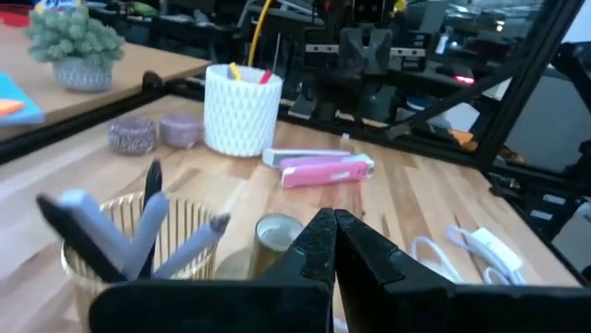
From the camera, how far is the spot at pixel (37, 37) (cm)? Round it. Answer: 50 centimetres
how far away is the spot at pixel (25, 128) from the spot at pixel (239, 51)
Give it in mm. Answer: 1768 millimetres
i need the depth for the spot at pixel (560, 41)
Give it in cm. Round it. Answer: 52 centimetres
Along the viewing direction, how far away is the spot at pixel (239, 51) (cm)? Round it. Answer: 202 centimetres
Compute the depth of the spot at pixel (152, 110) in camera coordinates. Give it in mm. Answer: 582 millimetres
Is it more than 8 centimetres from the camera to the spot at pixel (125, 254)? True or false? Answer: true
